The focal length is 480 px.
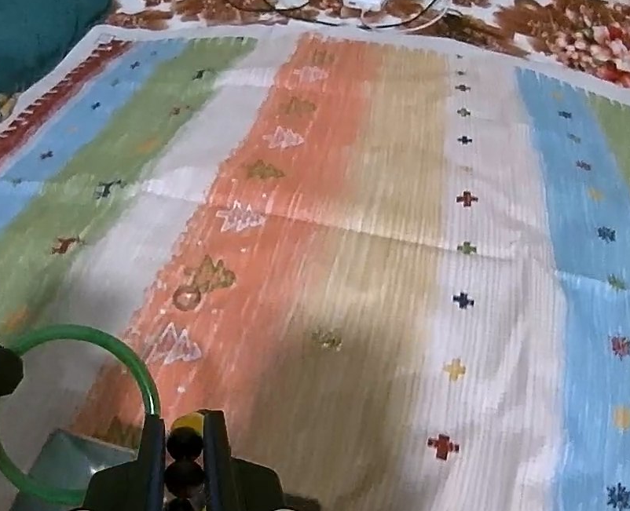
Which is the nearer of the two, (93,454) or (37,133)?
(93,454)

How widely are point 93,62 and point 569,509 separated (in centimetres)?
83.6

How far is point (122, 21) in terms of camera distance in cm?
79.8

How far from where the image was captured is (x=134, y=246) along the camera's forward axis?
387 mm

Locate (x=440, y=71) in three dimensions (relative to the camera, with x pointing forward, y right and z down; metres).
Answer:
(0.612, 0.180, -0.248)

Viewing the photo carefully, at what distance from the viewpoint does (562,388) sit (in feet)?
0.968

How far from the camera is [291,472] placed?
10.15 inches

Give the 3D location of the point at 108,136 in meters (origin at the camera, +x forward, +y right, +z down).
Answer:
(0.522, -0.236, -0.147)

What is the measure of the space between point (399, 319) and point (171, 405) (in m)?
0.166

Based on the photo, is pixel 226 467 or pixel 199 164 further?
pixel 199 164

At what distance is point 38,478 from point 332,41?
0.667 metres

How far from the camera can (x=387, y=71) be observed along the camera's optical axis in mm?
607

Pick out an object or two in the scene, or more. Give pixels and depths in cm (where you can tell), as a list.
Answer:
- yellow-and-black bead bracelet (181, 478)
- grey box (67, 462): 20.4 cm

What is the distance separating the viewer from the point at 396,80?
0.589 metres

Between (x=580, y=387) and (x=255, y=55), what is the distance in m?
0.576

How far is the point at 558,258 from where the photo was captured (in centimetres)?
37.7

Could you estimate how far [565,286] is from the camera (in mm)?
355

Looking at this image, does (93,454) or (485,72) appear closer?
(93,454)
